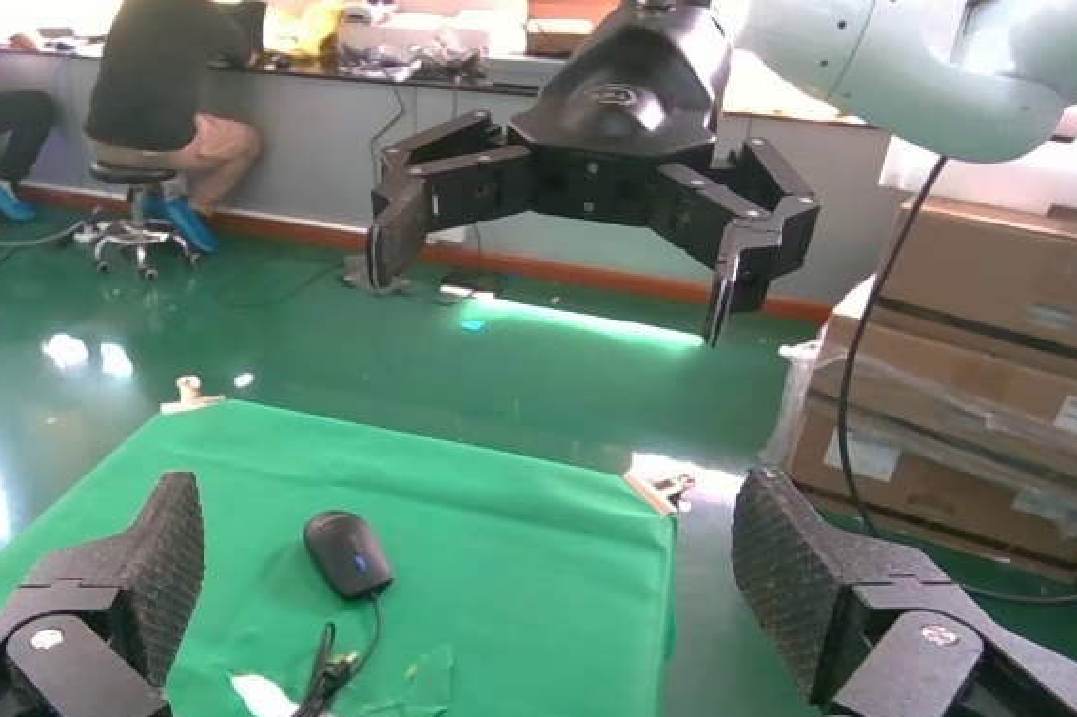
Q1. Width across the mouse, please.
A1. About 2.4 in, judging by the image.

